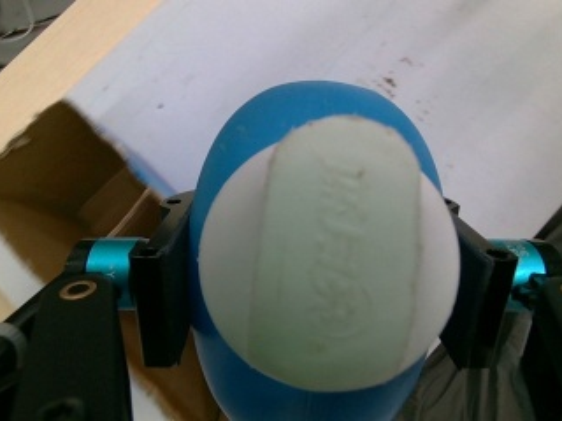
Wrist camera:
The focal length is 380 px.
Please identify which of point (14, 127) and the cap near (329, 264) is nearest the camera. cap near (329, 264)
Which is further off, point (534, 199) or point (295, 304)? point (534, 199)
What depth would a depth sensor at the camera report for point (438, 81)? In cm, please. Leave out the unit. 45.0
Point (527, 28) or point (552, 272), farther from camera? point (527, 28)
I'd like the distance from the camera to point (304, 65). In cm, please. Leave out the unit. 44.7
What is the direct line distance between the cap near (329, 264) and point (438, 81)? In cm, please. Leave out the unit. 45.3
